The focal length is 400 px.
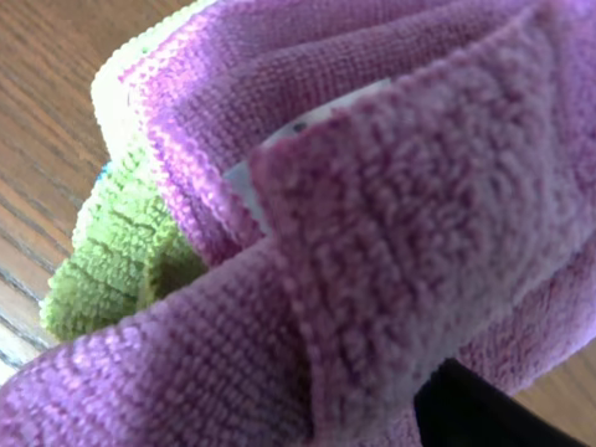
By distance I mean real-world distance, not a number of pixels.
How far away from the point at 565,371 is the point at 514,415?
0.719 feet

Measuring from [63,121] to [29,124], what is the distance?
12 millimetres

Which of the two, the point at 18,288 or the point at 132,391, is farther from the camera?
the point at 18,288

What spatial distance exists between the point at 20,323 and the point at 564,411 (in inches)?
11.10

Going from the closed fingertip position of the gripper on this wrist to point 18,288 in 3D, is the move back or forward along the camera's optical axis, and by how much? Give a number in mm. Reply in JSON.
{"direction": "forward", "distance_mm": 49}

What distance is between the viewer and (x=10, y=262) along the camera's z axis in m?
0.143

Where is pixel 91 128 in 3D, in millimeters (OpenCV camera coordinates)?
(-83, -38, 156)

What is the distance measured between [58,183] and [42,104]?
1.22 inches

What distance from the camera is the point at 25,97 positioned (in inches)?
5.81

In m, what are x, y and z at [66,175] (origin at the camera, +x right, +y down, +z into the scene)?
(-0.091, -0.019, 0.152)

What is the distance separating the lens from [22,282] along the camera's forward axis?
0.144m

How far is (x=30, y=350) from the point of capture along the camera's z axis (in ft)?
0.471

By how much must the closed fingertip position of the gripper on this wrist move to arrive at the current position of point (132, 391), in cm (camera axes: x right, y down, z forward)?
(-1.8, -0.9, -3.7)

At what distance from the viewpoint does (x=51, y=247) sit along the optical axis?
0.148 metres

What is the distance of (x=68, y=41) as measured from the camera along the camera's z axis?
0.154 metres

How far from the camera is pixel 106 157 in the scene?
157 millimetres

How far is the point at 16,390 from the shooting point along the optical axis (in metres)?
0.058

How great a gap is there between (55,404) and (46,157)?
123 mm

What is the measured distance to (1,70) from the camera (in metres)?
0.145

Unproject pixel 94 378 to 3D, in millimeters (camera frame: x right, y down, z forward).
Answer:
(-31, 23, 58)
